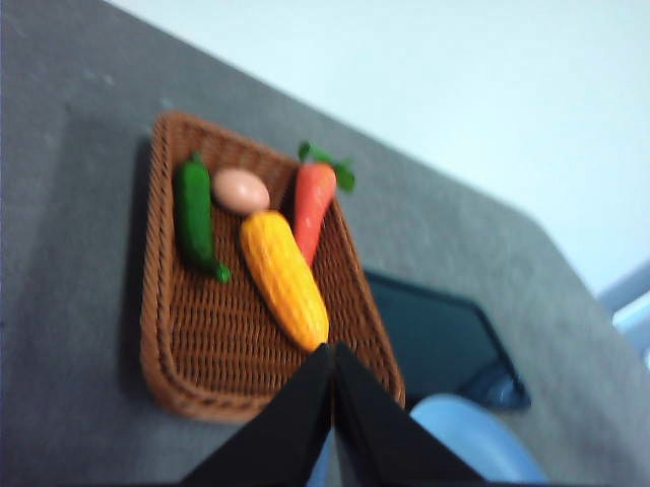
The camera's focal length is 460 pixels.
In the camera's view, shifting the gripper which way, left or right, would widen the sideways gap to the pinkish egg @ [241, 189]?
right
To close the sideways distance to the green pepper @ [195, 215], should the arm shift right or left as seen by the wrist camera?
left
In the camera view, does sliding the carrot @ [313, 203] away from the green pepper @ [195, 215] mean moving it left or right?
right
